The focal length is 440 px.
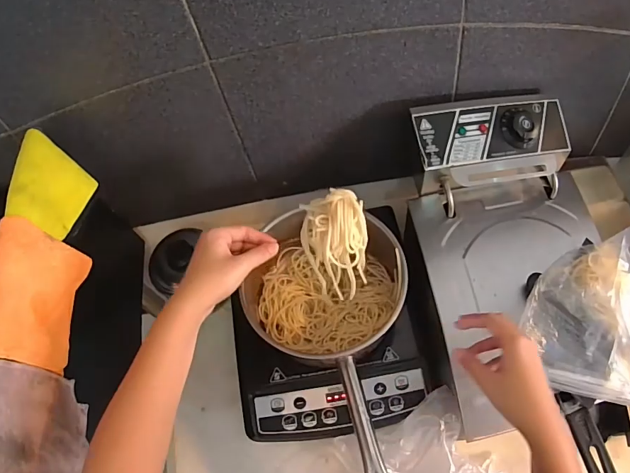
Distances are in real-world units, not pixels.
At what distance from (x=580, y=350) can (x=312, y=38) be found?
474mm

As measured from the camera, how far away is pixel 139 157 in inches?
23.60

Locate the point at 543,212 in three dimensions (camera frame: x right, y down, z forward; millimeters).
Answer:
(327, -41, 564)

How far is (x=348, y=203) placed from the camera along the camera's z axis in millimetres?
432

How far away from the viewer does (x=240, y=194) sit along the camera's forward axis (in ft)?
2.302

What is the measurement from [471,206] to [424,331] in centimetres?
18.5

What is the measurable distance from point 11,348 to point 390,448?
468 millimetres

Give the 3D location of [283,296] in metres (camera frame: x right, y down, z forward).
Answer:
(-0.045, 0.085, 0.622)

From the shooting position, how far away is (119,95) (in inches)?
19.07

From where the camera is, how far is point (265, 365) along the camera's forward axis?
60.1cm

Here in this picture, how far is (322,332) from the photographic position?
593 mm

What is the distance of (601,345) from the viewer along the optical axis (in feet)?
1.390

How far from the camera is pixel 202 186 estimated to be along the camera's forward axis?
67.6 cm

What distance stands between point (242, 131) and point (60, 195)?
0.257 meters

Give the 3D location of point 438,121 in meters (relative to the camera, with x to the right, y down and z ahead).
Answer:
(0.161, -0.152, 0.542)

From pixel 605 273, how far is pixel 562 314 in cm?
7.8

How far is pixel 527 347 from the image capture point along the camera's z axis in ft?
1.123
